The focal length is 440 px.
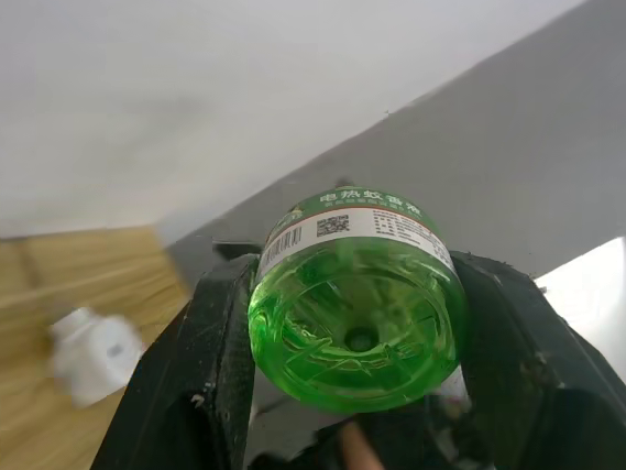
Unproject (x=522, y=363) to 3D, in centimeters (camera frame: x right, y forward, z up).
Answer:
(3.0, 6.2, -1.9)

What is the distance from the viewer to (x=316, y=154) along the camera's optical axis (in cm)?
76.8

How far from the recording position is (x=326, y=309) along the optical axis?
0.265 ft

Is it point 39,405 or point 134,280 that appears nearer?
point 39,405

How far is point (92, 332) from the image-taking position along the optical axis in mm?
362

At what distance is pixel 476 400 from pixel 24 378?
353 millimetres

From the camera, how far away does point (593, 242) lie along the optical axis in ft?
2.740

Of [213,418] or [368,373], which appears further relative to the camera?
[368,373]

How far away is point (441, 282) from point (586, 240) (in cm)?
91.0

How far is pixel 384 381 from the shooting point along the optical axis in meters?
0.087

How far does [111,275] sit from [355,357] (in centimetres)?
45.1

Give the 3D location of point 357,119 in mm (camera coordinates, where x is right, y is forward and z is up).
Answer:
(69, 688, 182)

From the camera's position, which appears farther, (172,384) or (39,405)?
(39,405)

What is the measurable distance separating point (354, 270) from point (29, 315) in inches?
14.75

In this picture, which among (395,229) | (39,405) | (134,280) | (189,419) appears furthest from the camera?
(134,280)

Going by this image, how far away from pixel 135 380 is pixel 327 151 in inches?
28.32

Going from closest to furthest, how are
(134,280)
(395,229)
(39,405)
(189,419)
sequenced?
(189,419)
(395,229)
(39,405)
(134,280)

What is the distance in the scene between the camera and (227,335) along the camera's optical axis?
0.069m

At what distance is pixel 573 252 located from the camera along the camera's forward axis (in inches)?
33.04

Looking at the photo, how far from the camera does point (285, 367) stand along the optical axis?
86 millimetres

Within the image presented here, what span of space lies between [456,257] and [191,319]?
5.3 centimetres

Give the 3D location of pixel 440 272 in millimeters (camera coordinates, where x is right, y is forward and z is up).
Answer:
(23, 77, -7)

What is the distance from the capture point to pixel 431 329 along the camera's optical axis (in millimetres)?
81
